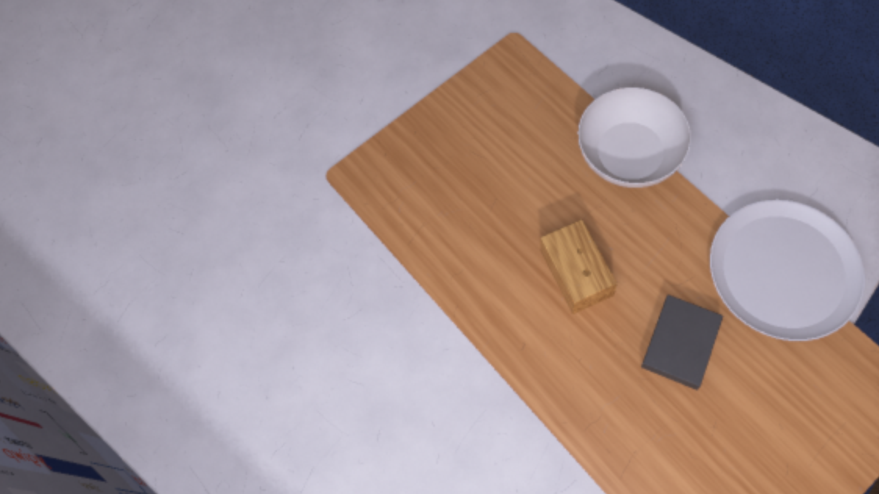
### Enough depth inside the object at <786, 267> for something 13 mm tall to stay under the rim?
no

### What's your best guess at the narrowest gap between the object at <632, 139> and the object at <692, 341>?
~103 mm

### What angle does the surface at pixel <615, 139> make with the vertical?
~90°

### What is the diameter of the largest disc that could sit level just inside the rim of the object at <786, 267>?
~133 mm

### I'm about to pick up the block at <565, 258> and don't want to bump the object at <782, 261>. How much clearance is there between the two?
~89 mm

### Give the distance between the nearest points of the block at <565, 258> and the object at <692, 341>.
~44 mm

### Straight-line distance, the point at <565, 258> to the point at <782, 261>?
~203 mm

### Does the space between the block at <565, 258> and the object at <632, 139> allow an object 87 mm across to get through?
no

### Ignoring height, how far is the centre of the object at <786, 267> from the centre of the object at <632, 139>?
~182 mm

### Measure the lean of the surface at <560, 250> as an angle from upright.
~89°

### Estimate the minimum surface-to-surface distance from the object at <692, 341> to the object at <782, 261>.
~10 mm

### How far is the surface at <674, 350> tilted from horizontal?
~0°

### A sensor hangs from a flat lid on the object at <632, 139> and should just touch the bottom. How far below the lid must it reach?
~32 mm

